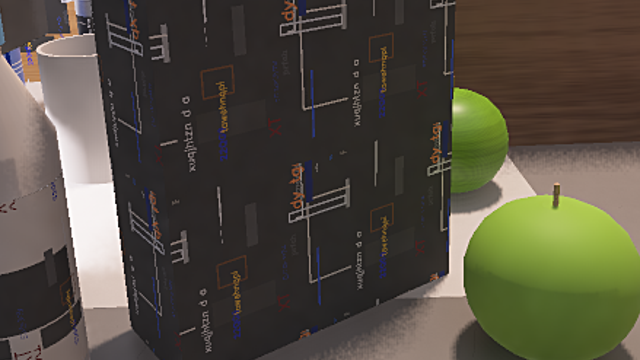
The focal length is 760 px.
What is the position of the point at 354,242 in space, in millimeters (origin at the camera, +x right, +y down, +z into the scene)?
(17, 30, 379)

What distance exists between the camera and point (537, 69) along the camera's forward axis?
58.9 centimetres

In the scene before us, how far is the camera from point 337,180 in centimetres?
35.9

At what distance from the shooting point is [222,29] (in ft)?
0.978

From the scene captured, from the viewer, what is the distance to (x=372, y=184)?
1.228 ft

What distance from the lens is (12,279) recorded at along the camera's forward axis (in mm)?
297

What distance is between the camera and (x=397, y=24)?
1.158 ft

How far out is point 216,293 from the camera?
336 millimetres

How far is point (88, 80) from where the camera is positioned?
0.533m

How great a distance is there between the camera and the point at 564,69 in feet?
1.936

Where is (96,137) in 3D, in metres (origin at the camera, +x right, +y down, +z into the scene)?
(-0.165, -0.031, 0.550)

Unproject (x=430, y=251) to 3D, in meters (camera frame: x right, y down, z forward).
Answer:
(0.059, 0.038, 0.415)
